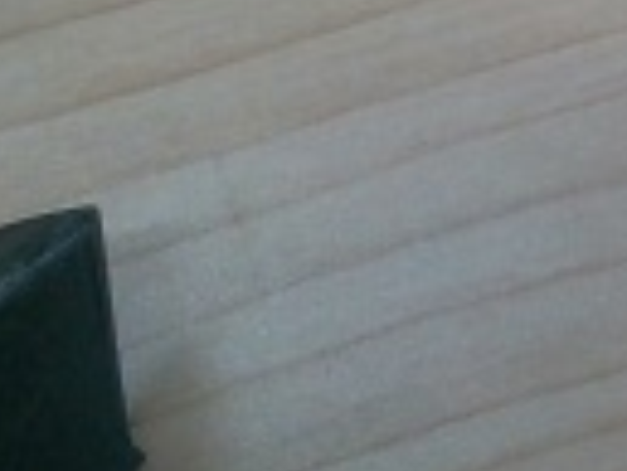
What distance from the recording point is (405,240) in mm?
108

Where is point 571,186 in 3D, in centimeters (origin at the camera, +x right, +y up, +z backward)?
(2.7, 0.5, -10.7)

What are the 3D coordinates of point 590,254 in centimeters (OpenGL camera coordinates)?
(2.8, -0.2, -10.3)

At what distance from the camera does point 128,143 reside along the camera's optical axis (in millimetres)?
118

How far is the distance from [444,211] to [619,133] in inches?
0.81

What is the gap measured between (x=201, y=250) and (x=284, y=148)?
14 millimetres

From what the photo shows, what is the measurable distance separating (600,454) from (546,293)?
17 millimetres

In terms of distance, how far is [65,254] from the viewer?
0.084 m

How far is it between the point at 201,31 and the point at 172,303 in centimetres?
3.2

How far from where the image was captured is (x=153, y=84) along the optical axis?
4.76 inches

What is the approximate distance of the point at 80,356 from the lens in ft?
0.279

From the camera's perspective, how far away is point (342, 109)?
11.6cm

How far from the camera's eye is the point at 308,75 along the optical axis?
0.387ft

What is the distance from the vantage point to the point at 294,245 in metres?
0.110

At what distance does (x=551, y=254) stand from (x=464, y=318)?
11 millimetres

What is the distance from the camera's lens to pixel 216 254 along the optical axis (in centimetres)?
11.1

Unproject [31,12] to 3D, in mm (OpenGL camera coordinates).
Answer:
(-31, 25, -128)
